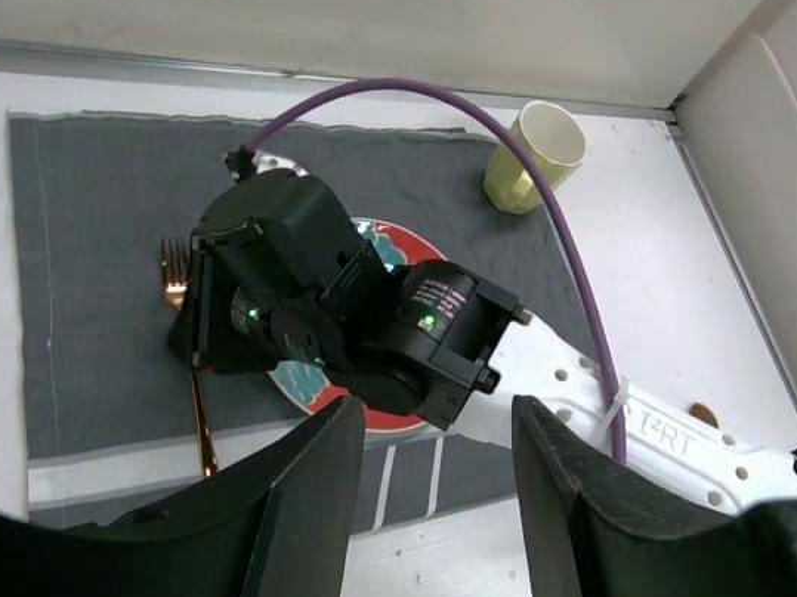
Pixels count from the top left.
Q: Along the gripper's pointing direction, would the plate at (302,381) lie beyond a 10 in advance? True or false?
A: False
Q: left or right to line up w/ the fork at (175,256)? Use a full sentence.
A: With the gripper as reference, the fork at (175,256) sits to the left.
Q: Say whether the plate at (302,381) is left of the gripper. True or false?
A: True
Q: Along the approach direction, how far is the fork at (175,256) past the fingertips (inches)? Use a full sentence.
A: Counting only the direction the gripper points, the fork at (175,256) is ahead of the jaw tips by 11.4 in.
